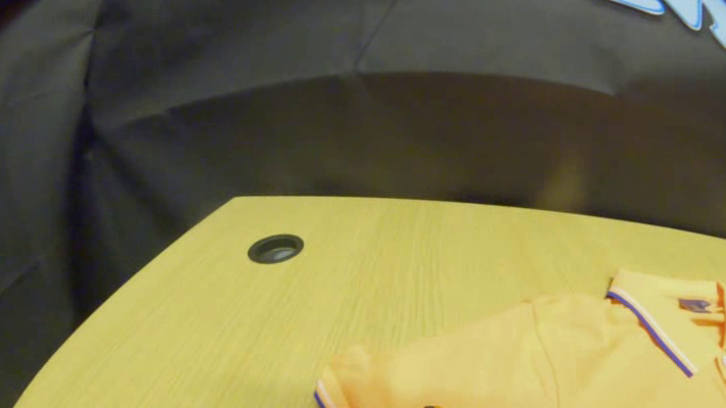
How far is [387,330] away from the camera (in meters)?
0.176

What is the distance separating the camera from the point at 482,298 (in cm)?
20.2

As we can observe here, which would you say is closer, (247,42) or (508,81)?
(508,81)

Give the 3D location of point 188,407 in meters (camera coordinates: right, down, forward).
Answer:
(-0.095, 0.112, 0.120)

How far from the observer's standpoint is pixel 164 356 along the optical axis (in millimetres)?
155

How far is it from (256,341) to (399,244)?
0.516ft

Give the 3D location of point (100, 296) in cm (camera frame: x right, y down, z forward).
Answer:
(-66.2, 20.5, 58.9)

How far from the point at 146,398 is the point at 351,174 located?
0.365 metres

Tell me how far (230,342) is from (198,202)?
1.379 feet

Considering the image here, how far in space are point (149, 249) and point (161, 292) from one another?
48.9 centimetres

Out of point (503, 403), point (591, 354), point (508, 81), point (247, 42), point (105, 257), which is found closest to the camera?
point (503, 403)

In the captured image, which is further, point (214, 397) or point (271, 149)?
point (271, 149)

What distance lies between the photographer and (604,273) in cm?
22.1

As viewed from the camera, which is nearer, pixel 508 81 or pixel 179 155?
pixel 508 81

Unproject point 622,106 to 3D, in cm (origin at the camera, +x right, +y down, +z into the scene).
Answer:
(31.0, -16.4, 29.5)

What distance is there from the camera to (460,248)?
27.1cm

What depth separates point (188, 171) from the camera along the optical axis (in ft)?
1.635

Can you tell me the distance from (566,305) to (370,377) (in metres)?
0.146

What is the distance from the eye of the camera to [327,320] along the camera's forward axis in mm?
187

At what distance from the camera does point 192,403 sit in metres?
0.123

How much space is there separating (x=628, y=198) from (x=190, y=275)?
1.695ft

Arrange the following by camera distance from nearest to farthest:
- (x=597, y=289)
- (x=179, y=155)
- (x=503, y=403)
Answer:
(x=503, y=403)
(x=597, y=289)
(x=179, y=155)

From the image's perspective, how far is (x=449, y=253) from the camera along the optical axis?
0.264m
